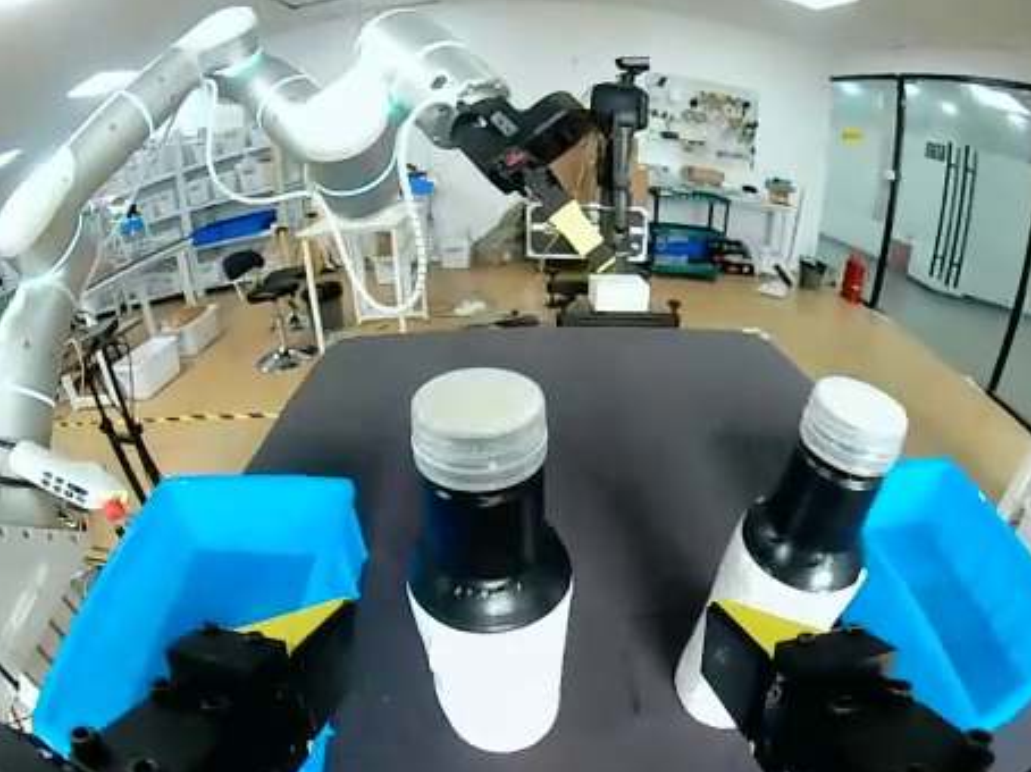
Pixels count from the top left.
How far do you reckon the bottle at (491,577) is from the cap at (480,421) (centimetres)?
Roughly 5.3 cm in a straight line.

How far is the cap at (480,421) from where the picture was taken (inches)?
Around 5.0 in.

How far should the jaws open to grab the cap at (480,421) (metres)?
About 0.037 m, judging by the image.

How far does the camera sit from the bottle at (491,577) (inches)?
Somewhere near 5.8 in.

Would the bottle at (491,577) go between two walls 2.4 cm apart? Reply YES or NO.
NO.

